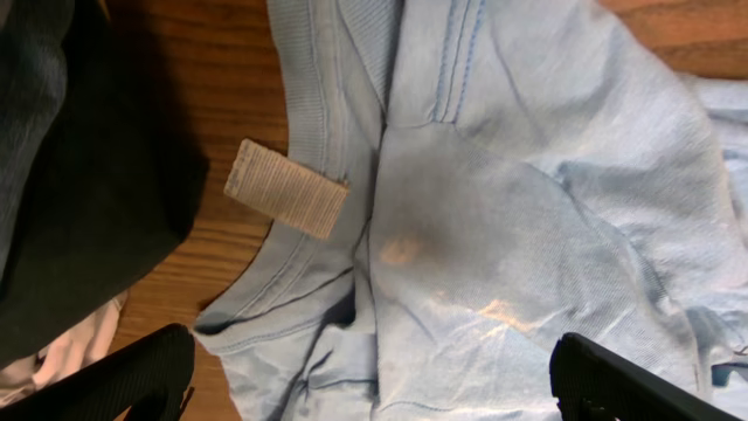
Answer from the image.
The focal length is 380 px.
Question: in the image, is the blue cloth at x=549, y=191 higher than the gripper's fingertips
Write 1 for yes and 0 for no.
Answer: 1.

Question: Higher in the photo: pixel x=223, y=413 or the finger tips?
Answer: In the photo, the finger tips appear higher than pixel x=223, y=413.

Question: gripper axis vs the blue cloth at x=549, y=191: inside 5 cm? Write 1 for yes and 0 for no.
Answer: 0

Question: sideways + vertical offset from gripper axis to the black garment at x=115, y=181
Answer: You'd move 8.7 cm to the left and 2.5 cm up.

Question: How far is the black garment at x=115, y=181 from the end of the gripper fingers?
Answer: roughly 10.3 cm

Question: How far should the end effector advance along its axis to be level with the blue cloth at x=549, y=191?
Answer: I'd say 7.2 cm.

